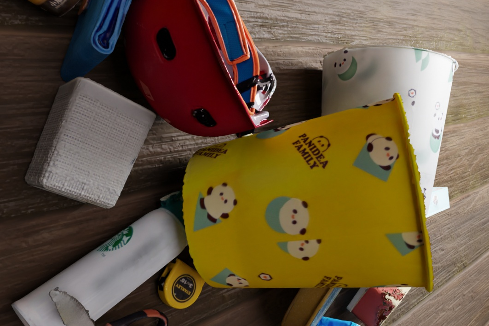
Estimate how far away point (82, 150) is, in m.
0.413
